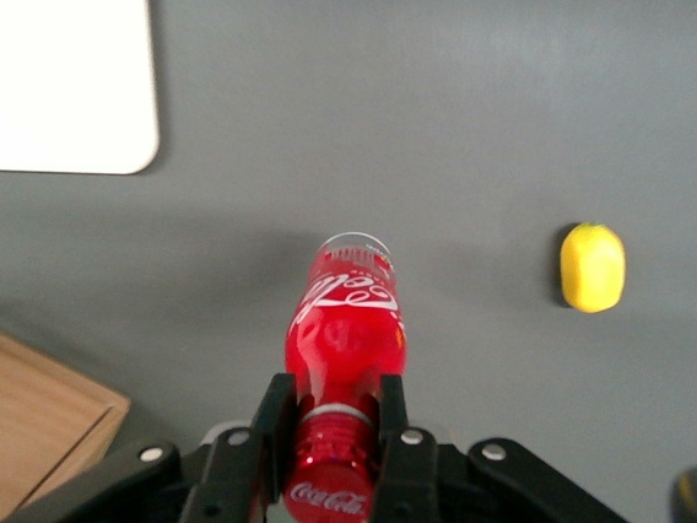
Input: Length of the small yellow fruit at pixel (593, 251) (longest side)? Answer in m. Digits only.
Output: 0.081
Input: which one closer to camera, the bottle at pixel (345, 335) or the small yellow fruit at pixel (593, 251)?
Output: bottle
